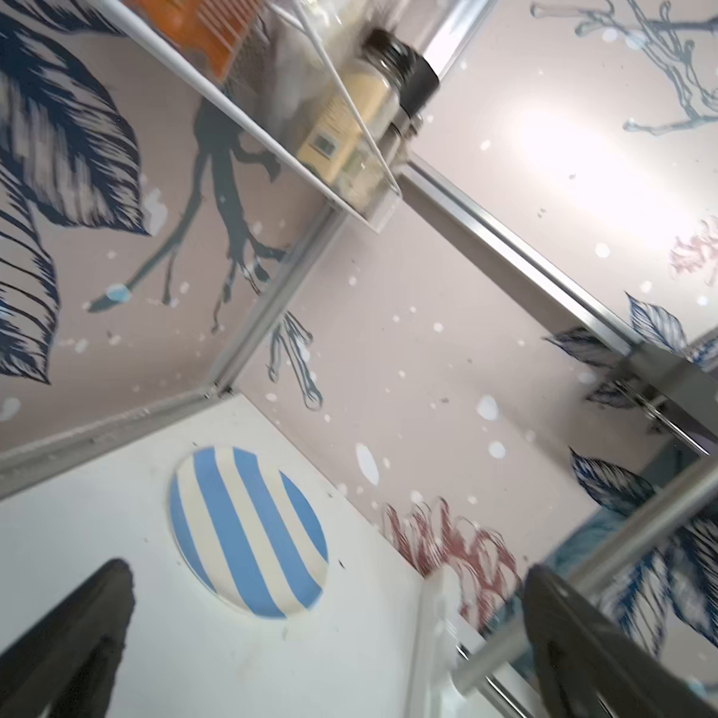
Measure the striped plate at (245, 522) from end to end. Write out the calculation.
Actual size ≈ 19.3 cm
Endpoints: (186, 458), (309, 607)
Size in pixels = √((309 − 186)² + (607 − 458)²) = 193 px
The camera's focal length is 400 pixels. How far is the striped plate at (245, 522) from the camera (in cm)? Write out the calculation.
Depth = focal length × actual size / size in pixels = 400 × 19.3 / 193 = 40.0 cm
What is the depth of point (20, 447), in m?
0.384
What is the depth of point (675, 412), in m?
0.403
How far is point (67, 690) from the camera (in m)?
0.073
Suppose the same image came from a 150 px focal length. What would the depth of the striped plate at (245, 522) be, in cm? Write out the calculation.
Depth = focal length × actual size / size in pixels = 150 × 19.3 / 193 = 15.0 cm
